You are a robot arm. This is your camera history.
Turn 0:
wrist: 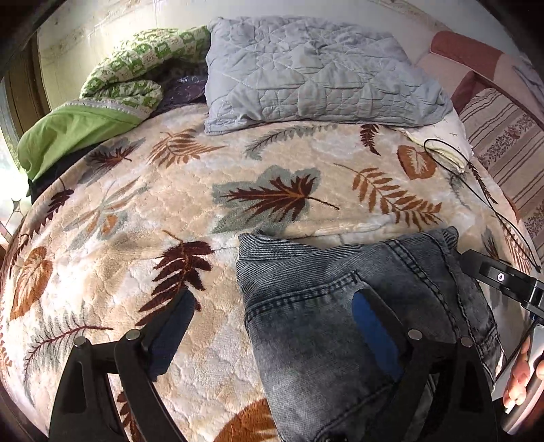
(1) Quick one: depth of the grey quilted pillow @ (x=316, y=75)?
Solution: 12.7 in
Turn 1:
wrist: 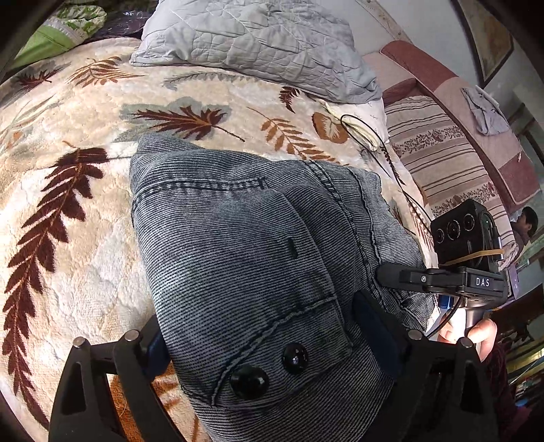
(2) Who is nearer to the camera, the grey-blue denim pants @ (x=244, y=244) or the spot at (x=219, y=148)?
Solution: the grey-blue denim pants @ (x=244, y=244)
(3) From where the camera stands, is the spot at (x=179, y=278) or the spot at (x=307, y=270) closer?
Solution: the spot at (x=179, y=278)
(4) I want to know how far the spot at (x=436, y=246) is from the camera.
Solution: 7.9 in
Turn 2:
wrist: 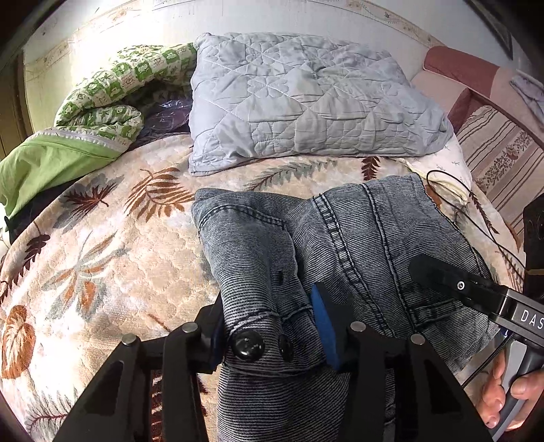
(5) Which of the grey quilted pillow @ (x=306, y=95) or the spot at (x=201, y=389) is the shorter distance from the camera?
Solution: the spot at (x=201, y=389)
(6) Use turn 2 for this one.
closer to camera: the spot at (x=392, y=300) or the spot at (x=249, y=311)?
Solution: the spot at (x=249, y=311)
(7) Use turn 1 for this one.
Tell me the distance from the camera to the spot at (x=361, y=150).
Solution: 16.6 in
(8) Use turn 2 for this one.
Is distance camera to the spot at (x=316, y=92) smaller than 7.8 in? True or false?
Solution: false
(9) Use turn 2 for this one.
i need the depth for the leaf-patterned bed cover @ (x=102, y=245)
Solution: 8.6 in
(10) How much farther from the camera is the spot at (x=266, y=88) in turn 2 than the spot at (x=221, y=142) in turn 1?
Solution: 4.1 in
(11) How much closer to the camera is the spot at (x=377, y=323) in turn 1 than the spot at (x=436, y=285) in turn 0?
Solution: 1.4 in
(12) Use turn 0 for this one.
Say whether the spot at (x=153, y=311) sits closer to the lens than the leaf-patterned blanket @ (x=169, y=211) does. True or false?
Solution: true
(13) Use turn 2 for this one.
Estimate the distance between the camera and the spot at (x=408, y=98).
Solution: 12.9 in
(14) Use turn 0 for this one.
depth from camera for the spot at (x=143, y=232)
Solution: 8.4 in
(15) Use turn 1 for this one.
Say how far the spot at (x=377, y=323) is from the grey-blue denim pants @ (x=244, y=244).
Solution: 2.9 in
